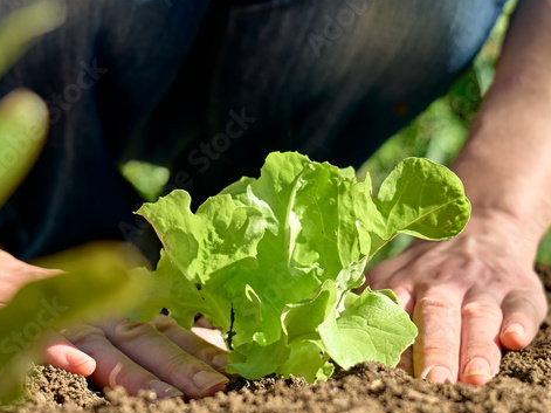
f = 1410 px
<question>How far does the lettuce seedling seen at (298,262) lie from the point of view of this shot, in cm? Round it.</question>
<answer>80</answer>
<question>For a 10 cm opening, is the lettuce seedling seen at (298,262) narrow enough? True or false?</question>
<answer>false</answer>
